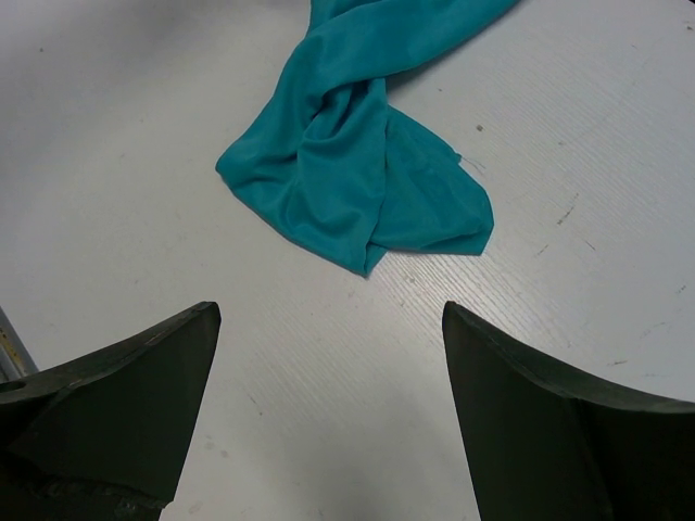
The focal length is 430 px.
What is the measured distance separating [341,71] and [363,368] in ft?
0.850

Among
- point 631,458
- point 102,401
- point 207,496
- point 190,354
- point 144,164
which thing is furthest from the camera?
point 144,164

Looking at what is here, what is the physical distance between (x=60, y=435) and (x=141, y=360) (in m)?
0.027

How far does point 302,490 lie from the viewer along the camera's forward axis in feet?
1.174

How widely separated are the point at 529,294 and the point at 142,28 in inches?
20.29

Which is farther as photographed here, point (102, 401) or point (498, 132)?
point (498, 132)

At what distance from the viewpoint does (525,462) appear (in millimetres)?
83

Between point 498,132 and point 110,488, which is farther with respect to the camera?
point 498,132

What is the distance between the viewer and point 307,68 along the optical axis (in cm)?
38.6

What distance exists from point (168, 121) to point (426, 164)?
0.284 metres

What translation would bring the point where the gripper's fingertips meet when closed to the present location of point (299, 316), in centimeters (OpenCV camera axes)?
(-3.8, 2.9, 24.0)

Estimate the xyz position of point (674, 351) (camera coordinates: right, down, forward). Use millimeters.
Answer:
(258, 66, 332)

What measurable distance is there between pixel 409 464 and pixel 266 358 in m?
0.153

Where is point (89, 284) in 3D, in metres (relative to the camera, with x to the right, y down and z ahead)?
(-0.267, 0.019, 0.435)

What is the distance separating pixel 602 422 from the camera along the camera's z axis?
0.059 m

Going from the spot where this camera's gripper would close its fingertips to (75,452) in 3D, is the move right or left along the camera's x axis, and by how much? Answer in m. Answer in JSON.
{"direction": "left", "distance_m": 0.041}

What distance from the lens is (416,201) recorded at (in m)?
0.377

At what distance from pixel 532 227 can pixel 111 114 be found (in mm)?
462

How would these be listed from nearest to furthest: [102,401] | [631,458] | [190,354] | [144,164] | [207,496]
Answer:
1. [631,458]
2. [102,401]
3. [190,354]
4. [207,496]
5. [144,164]

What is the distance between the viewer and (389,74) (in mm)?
382

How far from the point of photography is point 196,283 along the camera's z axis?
414mm

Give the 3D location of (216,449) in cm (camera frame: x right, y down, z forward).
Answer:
(-11.7, 16.3, 37.7)

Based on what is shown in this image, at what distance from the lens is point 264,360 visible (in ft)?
1.268

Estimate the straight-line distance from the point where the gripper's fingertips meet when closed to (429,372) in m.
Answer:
0.235

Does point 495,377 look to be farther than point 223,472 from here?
No

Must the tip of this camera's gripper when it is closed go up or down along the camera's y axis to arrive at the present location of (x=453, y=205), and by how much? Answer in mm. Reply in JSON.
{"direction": "up", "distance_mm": 71}

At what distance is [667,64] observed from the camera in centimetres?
37.8
